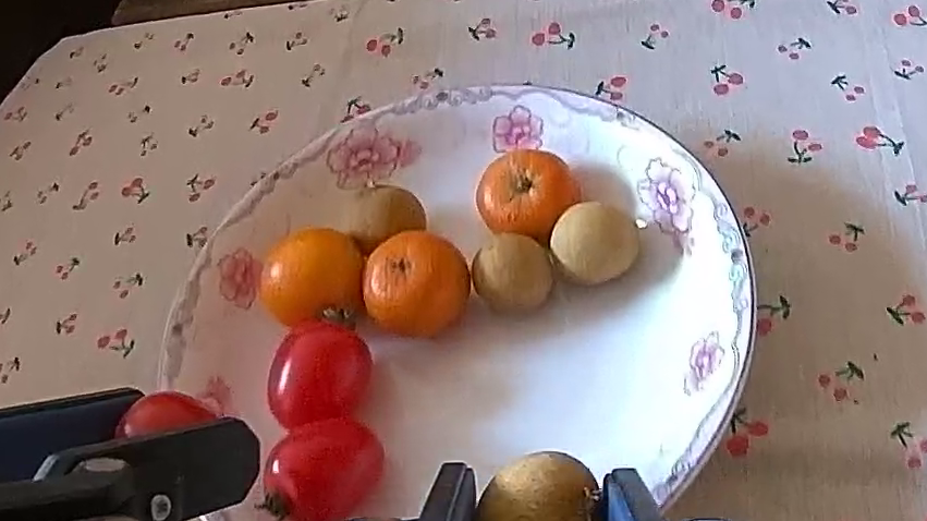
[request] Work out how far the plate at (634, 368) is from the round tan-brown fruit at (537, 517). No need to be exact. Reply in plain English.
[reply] Measured point to point, the plate at (634, 368) and the round tan-brown fruit at (537, 517) are 12 centimeters apart.
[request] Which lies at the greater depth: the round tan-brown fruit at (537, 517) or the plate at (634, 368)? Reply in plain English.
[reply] In terms of distance to the camera, between the round tan-brown fruit at (537, 517) and the plate at (634, 368) the larger belongs to the plate.
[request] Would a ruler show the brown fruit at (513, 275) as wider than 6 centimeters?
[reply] Nope.
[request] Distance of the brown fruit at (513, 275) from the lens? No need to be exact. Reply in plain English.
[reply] The brown fruit at (513, 275) appears at a camera distance of 25 centimeters.
